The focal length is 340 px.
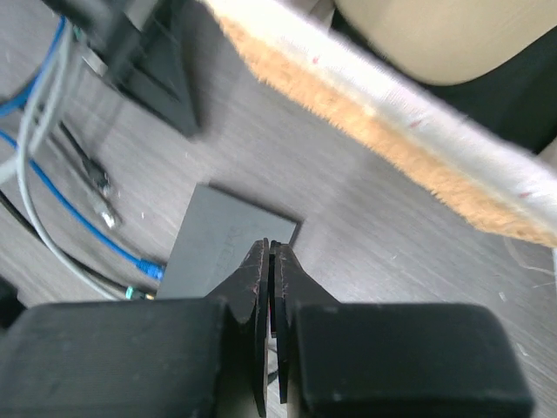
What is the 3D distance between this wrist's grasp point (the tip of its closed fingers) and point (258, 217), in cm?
16.0

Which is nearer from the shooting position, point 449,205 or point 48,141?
point 449,205

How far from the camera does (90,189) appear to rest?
357 mm

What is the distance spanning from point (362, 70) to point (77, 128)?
337 mm

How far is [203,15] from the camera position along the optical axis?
33.0cm

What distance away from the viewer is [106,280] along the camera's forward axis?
35.6cm

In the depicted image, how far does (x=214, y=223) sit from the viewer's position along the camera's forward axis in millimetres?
311

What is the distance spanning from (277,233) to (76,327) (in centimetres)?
27.5

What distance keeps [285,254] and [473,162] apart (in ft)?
0.271

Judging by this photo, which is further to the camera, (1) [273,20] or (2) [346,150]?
(2) [346,150]

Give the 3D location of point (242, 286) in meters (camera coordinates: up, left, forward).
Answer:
(-0.021, 0.010, 0.092)

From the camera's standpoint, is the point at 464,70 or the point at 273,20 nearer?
the point at 273,20

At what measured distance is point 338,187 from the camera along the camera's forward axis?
0.311m

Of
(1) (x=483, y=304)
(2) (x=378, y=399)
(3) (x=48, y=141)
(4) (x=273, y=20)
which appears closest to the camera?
(2) (x=378, y=399)

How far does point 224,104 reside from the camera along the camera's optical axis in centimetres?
32.8

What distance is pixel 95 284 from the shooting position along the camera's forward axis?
353 millimetres

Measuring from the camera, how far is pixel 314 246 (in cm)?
31.7

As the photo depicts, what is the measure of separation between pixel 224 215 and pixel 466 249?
214 millimetres

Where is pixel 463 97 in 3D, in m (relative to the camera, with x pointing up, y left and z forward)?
(0.091, -0.150, 0.277)

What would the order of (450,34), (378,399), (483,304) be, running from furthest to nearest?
1. (483,304)
2. (450,34)
3. (378,399)

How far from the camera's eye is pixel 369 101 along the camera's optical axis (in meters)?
0.139

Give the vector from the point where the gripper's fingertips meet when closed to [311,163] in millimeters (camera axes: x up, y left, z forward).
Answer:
(60, -32, 166)

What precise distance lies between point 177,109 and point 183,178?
0.074 metres

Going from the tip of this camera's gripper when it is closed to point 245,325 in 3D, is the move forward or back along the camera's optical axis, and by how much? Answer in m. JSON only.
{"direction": "back", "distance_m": 0.107}

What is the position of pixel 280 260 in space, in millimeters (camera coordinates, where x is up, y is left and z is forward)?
(-17, 0, 115)

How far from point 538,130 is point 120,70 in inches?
13.09

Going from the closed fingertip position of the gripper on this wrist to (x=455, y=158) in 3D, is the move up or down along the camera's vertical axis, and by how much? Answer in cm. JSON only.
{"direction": "up", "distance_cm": 3.8}
